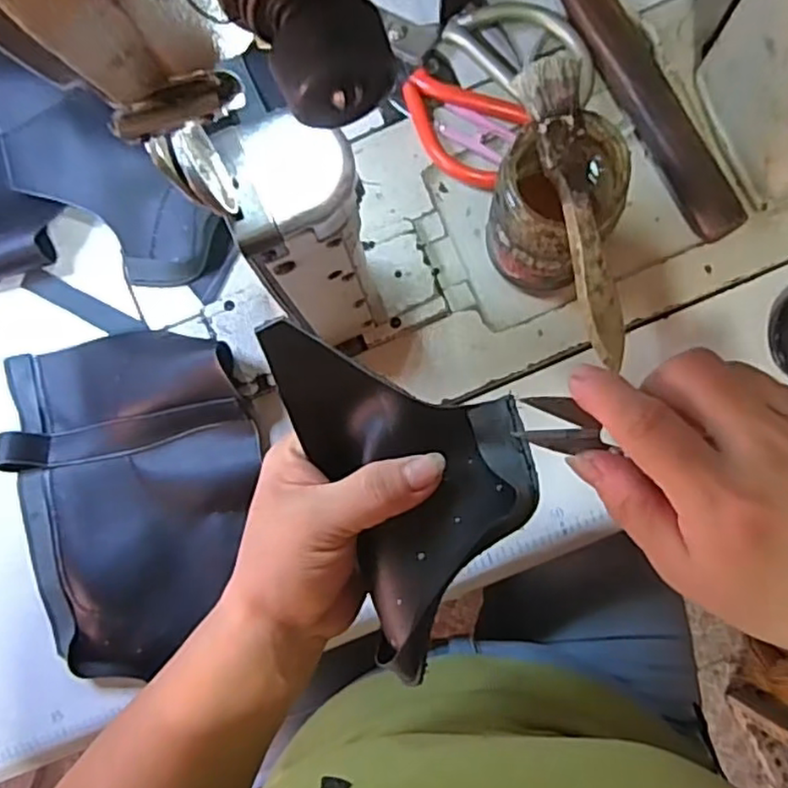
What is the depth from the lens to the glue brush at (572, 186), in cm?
31.5
